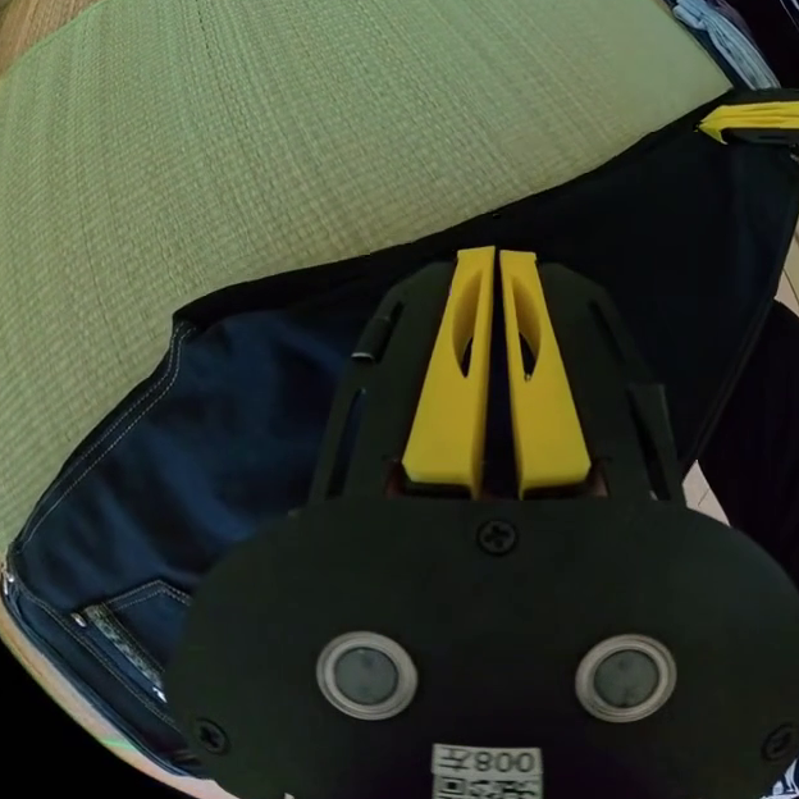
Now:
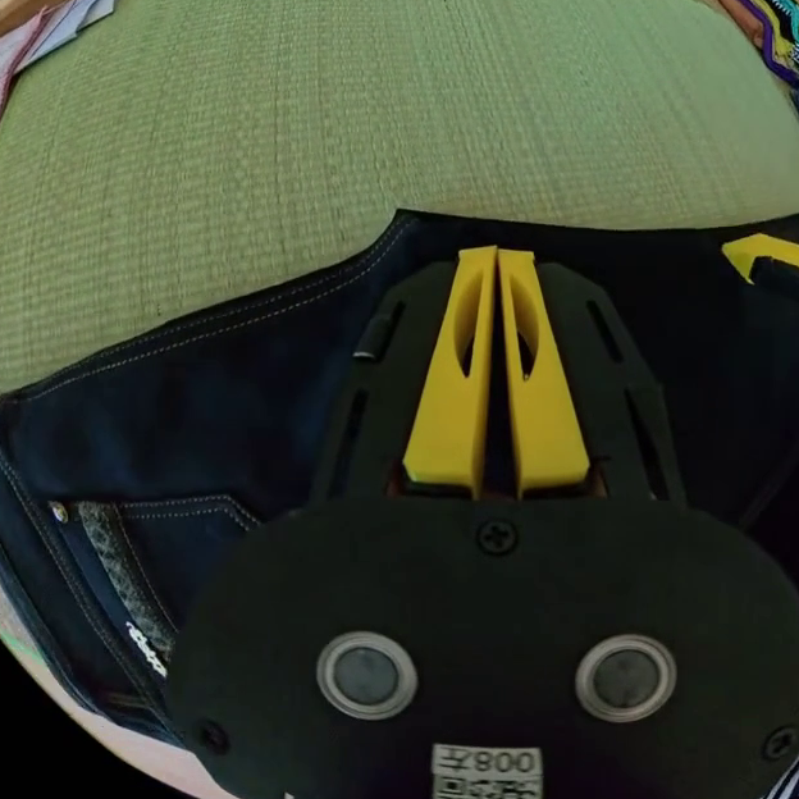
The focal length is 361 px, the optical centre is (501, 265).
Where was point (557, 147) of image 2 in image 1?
[333, 157]
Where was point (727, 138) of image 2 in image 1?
[565, 63]
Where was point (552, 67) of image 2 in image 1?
[323, 68]
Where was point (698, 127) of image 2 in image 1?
[521, 63]
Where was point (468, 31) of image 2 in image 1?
[230, 71]
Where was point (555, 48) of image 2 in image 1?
[327, 44]
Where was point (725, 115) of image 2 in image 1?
[561, 38]
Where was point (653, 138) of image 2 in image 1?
[457, 99]
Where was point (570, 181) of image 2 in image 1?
[351, 189]
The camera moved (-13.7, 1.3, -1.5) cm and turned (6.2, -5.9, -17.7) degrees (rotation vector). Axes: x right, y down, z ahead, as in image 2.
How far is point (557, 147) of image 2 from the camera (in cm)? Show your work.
In image 1: (333, 157)
Lens distortion: too large to triangulate
Estimated depth ≈ 32.2 cm
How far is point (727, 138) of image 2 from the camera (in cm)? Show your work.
In image 1: (565, 63)
Lens distortion: too large to triangulate
Estimated depth ≈ 45.6 cm
